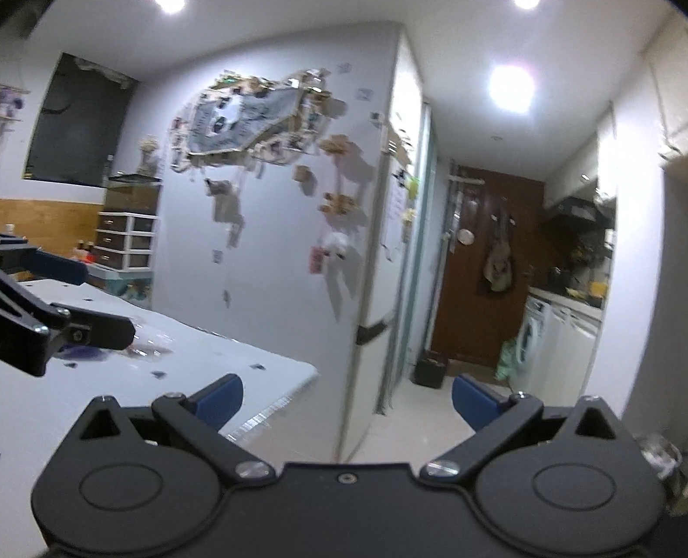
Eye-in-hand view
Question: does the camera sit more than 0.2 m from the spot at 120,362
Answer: yes

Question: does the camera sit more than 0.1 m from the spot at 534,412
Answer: no

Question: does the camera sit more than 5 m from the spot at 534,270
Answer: no

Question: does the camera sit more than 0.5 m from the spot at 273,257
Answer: yes

